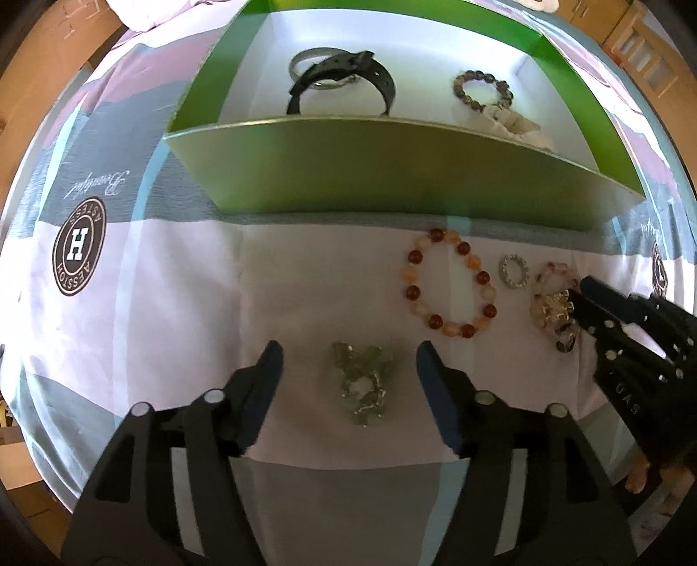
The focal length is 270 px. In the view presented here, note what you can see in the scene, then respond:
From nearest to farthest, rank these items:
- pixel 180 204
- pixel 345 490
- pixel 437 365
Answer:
pixel 437 365
pixel 345 490
pixel 180 204

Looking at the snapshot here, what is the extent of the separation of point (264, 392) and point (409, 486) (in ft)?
0.349

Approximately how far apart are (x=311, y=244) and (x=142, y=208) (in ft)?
0.415

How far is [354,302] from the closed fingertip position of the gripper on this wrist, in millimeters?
23

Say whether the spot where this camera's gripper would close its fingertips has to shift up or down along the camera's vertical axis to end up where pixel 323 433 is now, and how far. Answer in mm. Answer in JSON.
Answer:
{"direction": "down", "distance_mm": 47}

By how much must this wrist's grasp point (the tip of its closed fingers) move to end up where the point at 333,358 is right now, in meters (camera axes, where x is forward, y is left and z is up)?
(0.000, 0.007, -0.006)

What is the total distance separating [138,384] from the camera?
0.118 meters

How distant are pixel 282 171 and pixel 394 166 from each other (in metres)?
0.047

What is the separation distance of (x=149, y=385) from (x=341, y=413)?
0.117m

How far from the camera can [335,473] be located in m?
0.117

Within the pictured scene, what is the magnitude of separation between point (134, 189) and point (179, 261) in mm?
81

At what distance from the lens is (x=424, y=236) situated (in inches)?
5.79

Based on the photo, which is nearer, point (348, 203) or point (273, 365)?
point (273, 365)

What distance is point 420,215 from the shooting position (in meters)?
0.149

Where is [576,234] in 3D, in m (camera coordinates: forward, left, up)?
(0.158, -0.188, 0.034)

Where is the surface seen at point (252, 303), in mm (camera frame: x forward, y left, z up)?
(134, 50, -14)

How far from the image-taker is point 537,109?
18.6 cm

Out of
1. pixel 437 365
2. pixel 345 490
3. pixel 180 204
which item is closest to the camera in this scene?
pixel 437 365

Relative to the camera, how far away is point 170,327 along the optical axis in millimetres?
128

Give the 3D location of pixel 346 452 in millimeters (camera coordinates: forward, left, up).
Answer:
(120, 1, -93)

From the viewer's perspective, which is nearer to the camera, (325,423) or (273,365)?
(273,365)

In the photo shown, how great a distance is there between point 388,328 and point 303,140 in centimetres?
9.7

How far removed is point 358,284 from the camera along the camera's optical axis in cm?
13.9

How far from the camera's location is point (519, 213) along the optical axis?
0.139 m

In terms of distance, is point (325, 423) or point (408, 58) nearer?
point (325, 423)

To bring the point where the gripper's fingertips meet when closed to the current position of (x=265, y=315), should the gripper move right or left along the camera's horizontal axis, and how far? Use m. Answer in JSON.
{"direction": "left", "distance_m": 0.042}

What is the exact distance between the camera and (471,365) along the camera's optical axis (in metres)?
0.134
